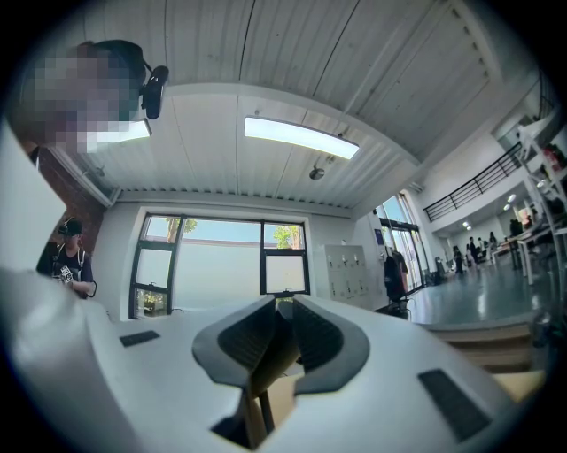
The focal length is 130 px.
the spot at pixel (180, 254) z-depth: 2139 mm
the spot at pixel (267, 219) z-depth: 2845 mm
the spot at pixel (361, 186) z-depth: 2291 mm
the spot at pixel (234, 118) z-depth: 1144 mm
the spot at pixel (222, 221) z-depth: 2614 mm
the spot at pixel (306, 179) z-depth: 2141 mm
